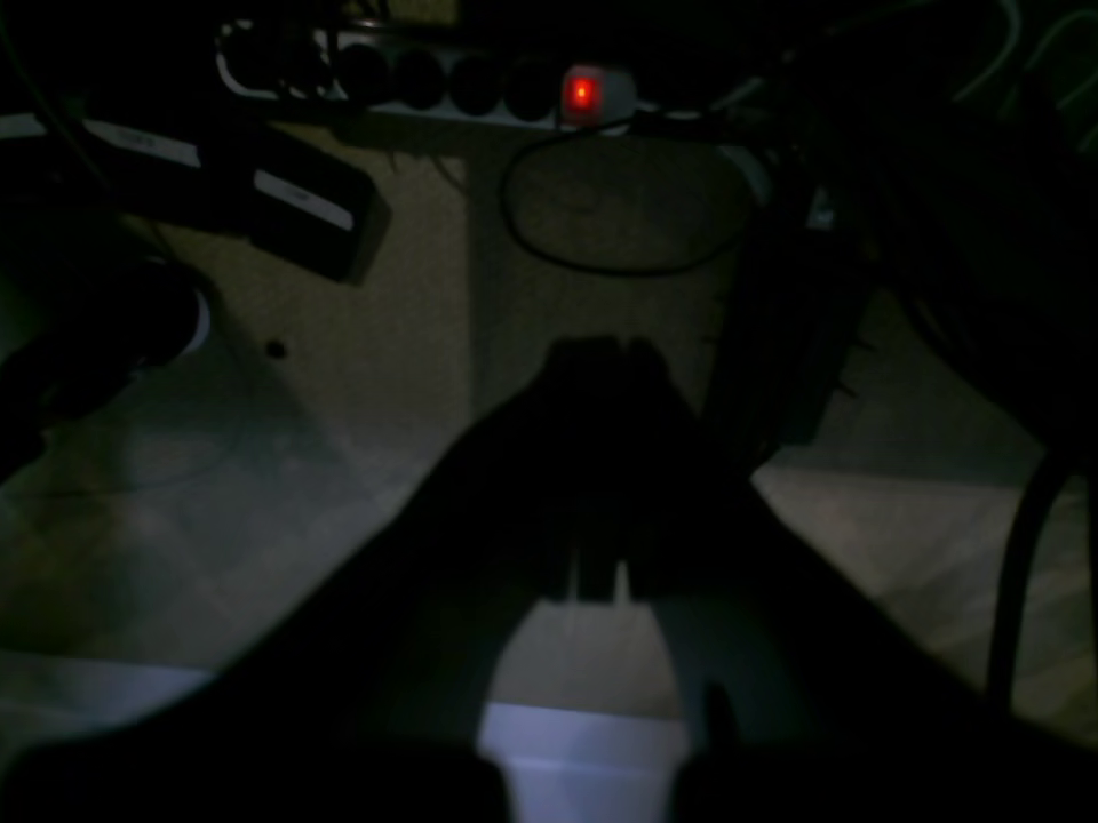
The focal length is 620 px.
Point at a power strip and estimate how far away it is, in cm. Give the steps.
Position in the image: (439, 80)
Endpoints: (217, 54), (637, 100)
Size in pixels = √((637 - 217)² + (100 - 54)²) = 423 px
Physical size ≈ 32.4 cm
Depth = focal length × physical size / size in pixels = 620 × 32.4 / 423 = 47.5 cm
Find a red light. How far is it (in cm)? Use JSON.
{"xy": [582, 90], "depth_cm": 47.7}
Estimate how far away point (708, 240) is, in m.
0.629
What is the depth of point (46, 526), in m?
0.945
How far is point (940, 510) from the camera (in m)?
0.789
